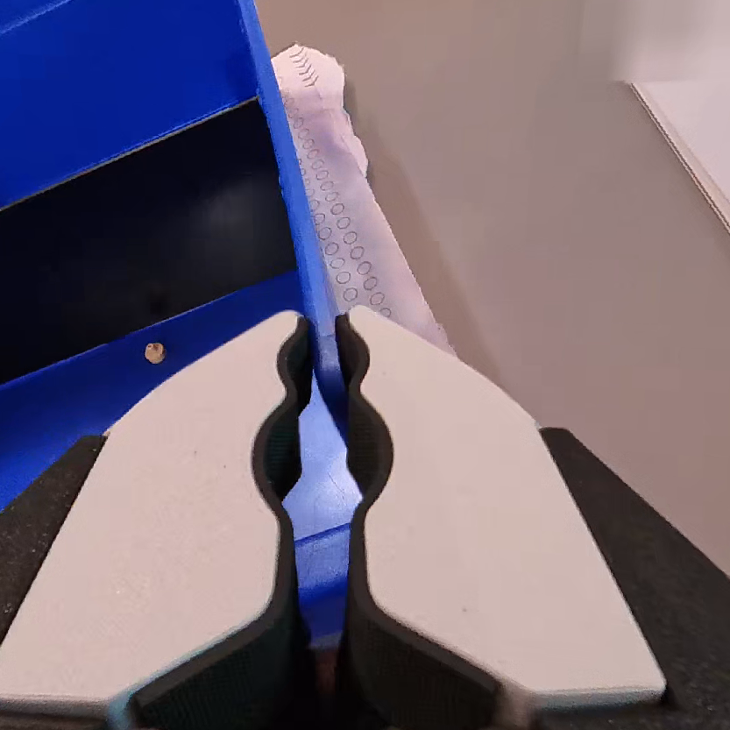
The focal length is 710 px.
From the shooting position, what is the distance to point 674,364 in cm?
22.7

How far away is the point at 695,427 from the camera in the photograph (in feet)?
0.704

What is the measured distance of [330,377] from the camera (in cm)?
12.6

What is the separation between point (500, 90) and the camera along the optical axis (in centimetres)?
31.7

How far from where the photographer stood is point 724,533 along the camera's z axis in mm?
197

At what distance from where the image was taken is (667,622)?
0.072 meters
